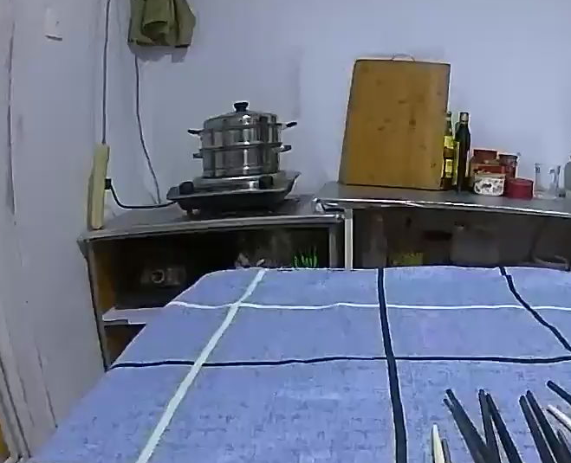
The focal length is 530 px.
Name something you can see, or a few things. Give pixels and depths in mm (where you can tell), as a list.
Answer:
- wooden cutting board (394, 125): 1718 mm
- steel counter (516, 202)
- stacked steamer pot (242, 141): 1523 mm

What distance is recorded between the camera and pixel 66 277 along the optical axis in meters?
1.385

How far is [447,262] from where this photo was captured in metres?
1.683

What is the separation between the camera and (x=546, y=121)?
1678 millimetres

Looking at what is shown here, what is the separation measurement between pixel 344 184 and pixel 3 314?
111.7 centimetres

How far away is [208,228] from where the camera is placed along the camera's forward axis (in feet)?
4.563

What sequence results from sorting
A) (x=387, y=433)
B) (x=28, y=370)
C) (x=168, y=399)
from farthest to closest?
1. (x=28, y=370)
2. (x=168, y=399)
3. (x=387, y=433)

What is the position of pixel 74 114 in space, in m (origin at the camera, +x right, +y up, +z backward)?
(-0.596, 0.357, -1.403)

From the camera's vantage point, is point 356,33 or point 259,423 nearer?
point 259,423

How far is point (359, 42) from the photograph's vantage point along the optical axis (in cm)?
175.2

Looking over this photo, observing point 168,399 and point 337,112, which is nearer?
point 168,399

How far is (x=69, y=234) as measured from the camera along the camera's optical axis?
1.399m

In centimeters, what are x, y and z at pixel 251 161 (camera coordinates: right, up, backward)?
(-10.2, 20.4, -153.7)

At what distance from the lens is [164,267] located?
5.240 ft

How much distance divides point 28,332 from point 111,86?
77.8 cm

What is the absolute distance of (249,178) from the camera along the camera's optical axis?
4.760 feet

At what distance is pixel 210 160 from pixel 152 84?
0.539 metres

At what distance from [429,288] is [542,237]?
125.1cm
